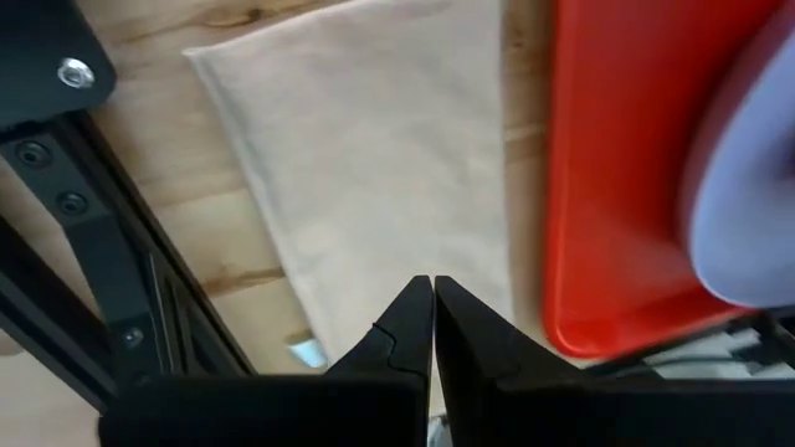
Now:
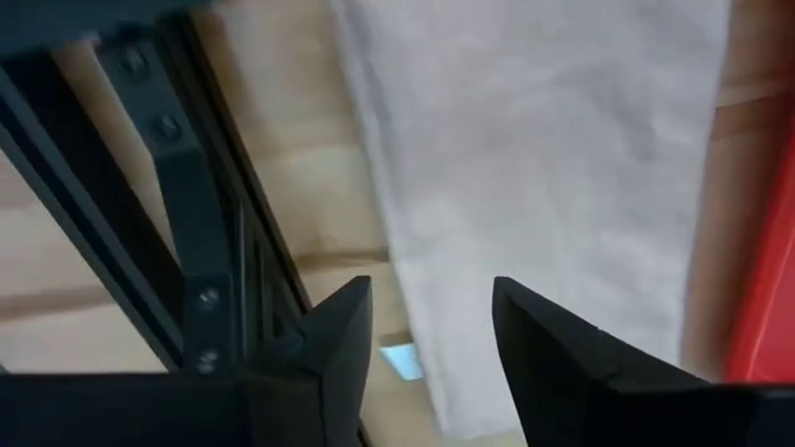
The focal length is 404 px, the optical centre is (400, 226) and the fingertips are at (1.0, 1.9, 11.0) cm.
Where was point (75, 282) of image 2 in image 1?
out of view
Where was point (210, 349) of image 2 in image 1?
[143, 376]
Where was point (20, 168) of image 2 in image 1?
out of view
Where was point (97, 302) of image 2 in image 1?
[5, 354]
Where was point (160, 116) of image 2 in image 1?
[66, 193]
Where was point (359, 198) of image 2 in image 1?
[253, 231]
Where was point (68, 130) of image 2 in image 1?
out of view
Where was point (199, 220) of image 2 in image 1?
[116, 274]
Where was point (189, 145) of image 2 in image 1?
[98, 213]
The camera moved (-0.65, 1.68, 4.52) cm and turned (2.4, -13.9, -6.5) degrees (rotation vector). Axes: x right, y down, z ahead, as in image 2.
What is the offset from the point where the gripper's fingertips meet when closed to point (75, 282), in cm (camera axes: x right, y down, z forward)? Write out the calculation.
Match in image 1: out of view, so can't triangulate
Estimated depth ~ 18.7 cm
Right of the camera ~ -15.3 cm
Down from the camera ~ 2.6 cm
From the fingertips = (right, down, depth) - fingertips = (-15.3, 2.6, 18.7) - (1.0, 1.9, 11.0) = (-16.3, 0.7, 7.7) cm
Between the fingers? no
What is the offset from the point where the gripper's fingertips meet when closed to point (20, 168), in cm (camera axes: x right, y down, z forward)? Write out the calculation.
Match in image 1: out of view, so can't triangulate
Estimated depth ~ 14.0 cm
Right of the camera ~ -13.4 cm
Down from the camera ~ -2.1 cm
From the fingertips = (right, down, depth) - fingertips = (-13.4, -2.1, 14.0) - (1.0, 1.9, 11.0) = (-14.4, -4.0, 3.0) cm
Between the fingers? no
